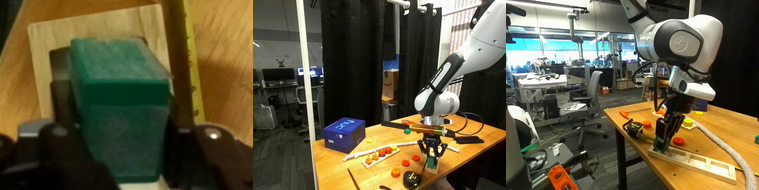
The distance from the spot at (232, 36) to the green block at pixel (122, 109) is 7 centimeters.
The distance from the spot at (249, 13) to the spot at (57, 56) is 8 centimeters.
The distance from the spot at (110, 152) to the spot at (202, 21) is 8 centimeters.
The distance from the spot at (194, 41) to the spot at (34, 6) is 7 centimeters.
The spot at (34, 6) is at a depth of 19 centimeters.
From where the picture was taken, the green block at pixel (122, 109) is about 15 centimeters away.
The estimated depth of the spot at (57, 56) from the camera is 18 centimeters.
